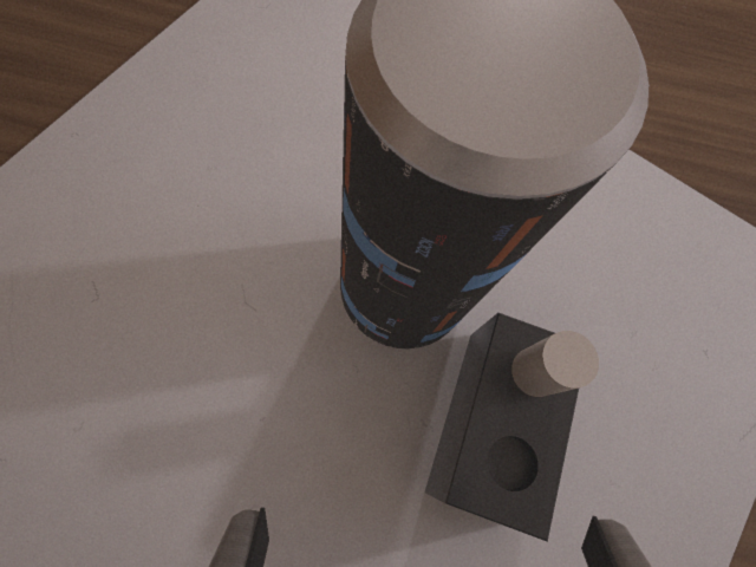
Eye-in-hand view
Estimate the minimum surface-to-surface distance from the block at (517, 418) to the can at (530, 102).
Approximately 0.8 cm
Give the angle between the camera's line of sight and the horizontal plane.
Approximately 71 deg
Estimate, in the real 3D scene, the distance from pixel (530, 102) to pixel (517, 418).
Approximately 11.0 cm
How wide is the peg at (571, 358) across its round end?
Approximately 1.6 cm
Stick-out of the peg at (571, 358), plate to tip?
Approximately 2.6 cm
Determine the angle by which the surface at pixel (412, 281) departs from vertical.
Approximately 0 deg
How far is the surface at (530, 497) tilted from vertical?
Approximately 90 deg
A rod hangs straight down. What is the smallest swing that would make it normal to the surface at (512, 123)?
Approximately 0 deg
